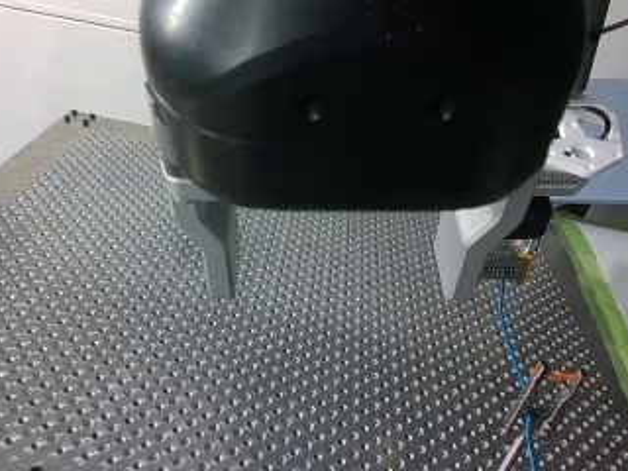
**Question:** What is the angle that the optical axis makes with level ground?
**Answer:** Roughly 30 deg.

